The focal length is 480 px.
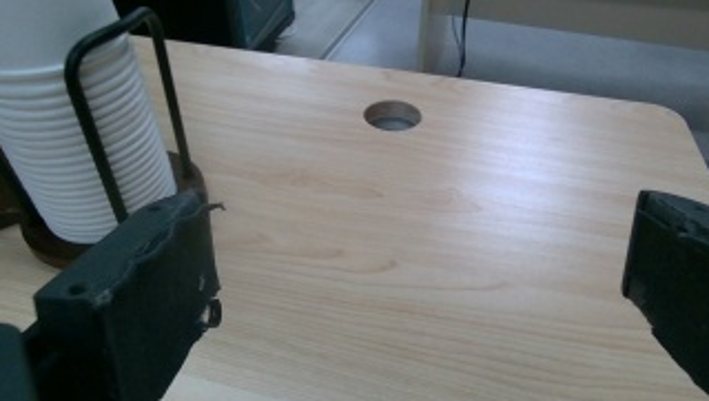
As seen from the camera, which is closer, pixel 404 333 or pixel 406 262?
pixel 404 333

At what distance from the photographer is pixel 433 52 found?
5.359ft

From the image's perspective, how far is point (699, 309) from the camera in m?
0.072

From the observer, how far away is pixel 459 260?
11.30 inches

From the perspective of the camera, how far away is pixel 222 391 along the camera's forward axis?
22.9 cm

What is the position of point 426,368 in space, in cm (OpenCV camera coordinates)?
(3.6, 8.2, 23.6)

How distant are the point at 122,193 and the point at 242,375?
120 millimetres

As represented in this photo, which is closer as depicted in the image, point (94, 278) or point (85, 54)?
point (94, 278)

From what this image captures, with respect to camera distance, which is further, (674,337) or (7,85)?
(7,85)

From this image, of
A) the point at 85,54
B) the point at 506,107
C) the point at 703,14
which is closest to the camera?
the point at 85,54

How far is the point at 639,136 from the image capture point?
38.8 cm

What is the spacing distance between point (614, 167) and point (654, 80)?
6.249 ft

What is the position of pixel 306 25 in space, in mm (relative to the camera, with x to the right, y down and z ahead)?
(-222, -830, 2268)

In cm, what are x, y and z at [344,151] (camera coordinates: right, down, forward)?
(-0.7, -3.8, 37.2)

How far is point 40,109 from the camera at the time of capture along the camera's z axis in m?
0.226

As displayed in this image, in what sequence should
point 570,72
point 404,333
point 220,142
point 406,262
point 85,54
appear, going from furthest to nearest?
1. point 570,72
2. point 220,142
3. point 406,262
4. point 404,333
5. point 85,54

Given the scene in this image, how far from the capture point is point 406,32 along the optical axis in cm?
222.0

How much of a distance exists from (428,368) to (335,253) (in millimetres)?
89

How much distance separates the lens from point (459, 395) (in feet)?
0.739

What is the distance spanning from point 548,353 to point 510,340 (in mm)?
19

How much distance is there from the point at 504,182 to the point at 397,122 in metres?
0.109

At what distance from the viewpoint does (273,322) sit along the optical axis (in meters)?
0.256

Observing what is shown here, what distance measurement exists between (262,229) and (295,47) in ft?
6.234
